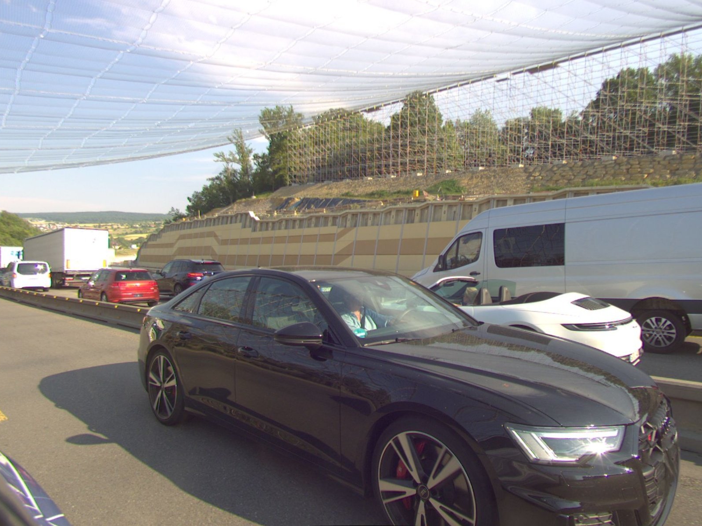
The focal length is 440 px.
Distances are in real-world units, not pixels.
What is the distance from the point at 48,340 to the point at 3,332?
7.79 feet

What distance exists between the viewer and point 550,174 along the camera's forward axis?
230 feet

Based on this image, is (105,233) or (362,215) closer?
(105,233)

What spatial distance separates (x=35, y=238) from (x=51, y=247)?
20.0 feet

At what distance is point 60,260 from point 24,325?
2195 centimetres

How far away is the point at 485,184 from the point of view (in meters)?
76.6

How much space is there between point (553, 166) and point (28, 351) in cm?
7639

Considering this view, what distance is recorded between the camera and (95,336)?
9.52 metres

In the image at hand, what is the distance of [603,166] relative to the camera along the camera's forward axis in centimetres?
6512

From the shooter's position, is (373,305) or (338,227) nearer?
(373,305)

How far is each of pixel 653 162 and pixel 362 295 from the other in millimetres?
71596

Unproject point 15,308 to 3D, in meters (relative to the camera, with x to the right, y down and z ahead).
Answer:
(-12.59, 1.68, 16.96)

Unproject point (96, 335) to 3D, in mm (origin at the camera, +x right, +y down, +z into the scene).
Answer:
(-5515, 1546, 9750)

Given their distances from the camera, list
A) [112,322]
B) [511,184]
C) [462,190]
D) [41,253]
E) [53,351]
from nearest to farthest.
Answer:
[53,351] < [112,322] < [41,253] < [511,184] < [462,190]

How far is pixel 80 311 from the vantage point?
1355 centimetres

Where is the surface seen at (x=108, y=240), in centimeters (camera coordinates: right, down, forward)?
(-1704, -151, 3149)

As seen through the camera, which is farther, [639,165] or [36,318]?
[639,165]

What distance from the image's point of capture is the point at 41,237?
113ft

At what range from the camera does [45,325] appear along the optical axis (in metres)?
11.5

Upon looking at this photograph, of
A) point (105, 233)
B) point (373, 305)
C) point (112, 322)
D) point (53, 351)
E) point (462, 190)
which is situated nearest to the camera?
point (373, 305)

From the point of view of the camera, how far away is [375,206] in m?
76.2

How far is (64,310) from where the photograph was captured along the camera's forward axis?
48.4 feet

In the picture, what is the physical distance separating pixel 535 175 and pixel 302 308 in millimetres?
75342
